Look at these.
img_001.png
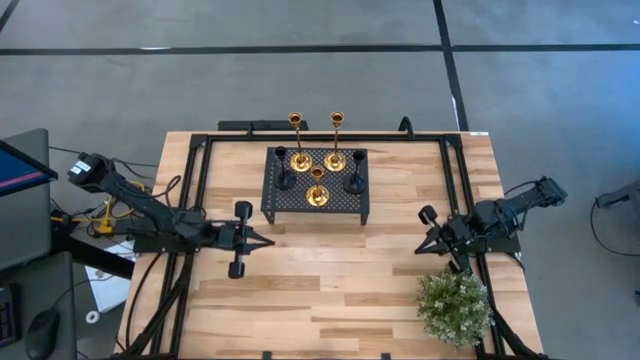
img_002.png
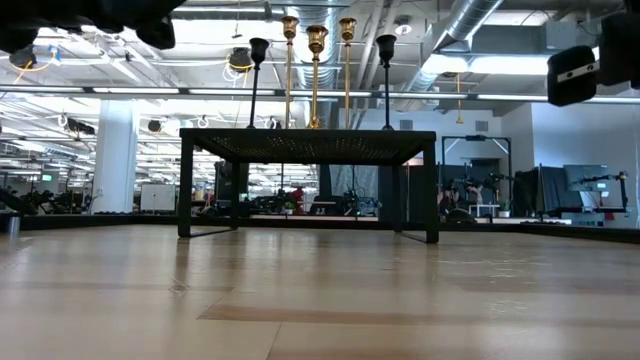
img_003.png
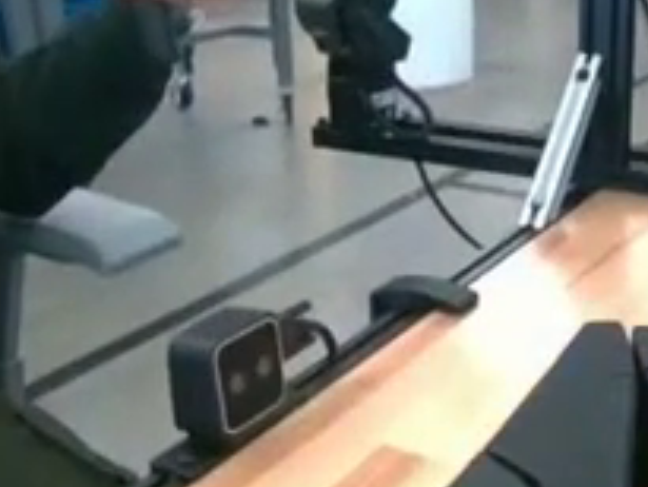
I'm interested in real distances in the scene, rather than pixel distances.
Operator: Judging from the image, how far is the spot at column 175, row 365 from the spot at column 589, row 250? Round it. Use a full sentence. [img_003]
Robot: The Euclidean distance from the spot at column 175, row 365 to the spot at column 589, row 250 measures 33 centimetres.
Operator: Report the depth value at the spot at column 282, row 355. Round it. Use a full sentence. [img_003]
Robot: The depth of the spot at column 282, row 355 is 51 centimetres.
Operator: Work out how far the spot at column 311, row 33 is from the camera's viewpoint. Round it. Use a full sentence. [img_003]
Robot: The camera is separated from the spot at column 311, row 33 by 93 centimetres.
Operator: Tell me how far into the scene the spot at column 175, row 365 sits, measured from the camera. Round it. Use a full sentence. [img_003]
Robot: The depth of the spot at column 175, row 365 is 46 centimetres.
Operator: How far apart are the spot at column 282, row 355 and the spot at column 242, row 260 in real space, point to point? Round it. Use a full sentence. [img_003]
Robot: The direct distance between the spot at column 282, row 355 and the spot at column 242, row 260 works out to 263 centimetres.
